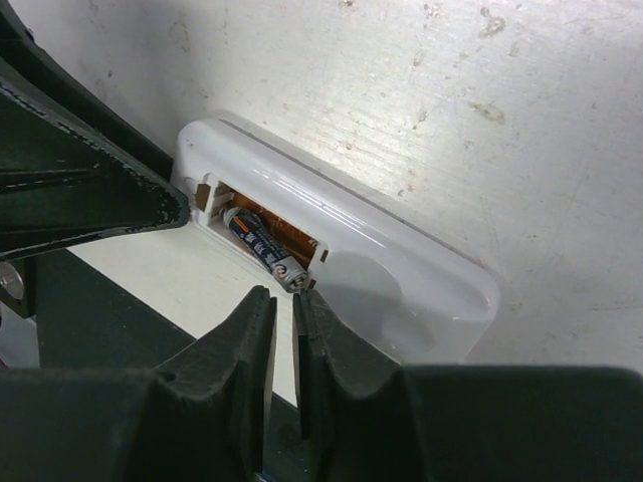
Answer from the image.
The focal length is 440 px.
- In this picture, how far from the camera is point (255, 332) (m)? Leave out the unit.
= 0.101
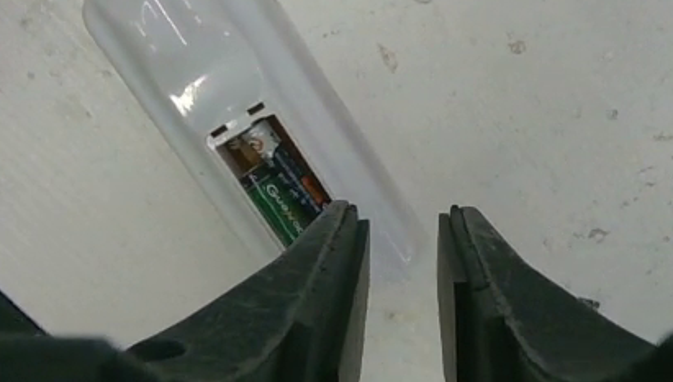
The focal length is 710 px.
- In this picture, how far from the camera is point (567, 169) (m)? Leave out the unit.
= 0.252
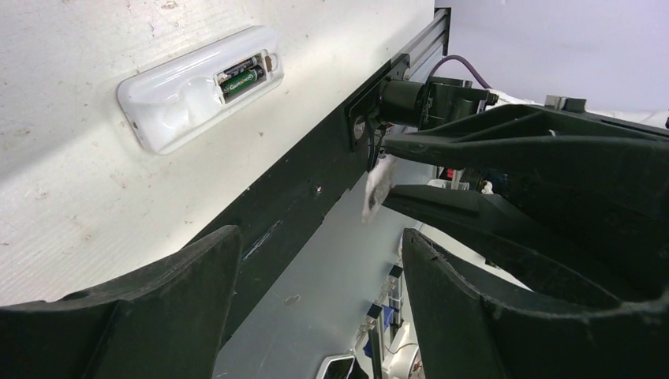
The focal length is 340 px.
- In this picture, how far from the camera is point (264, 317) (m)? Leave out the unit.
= 0.400
